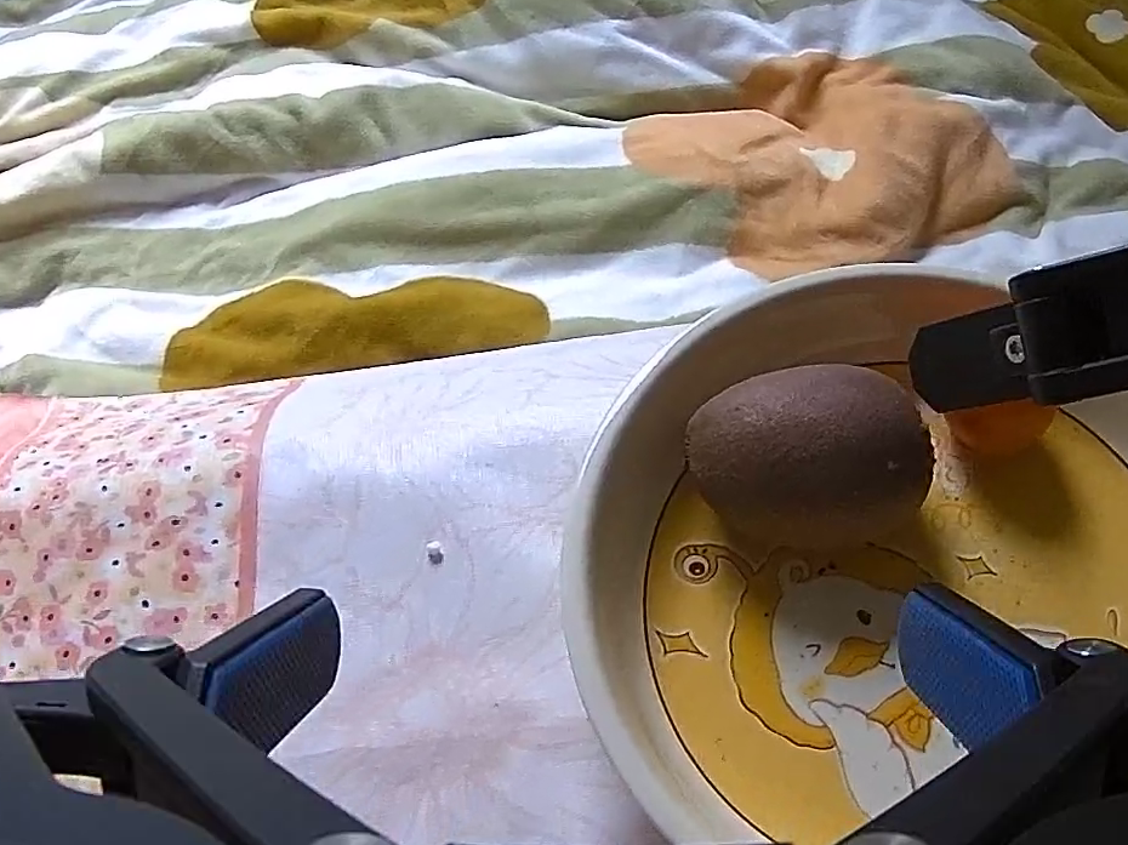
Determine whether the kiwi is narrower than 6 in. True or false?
True.
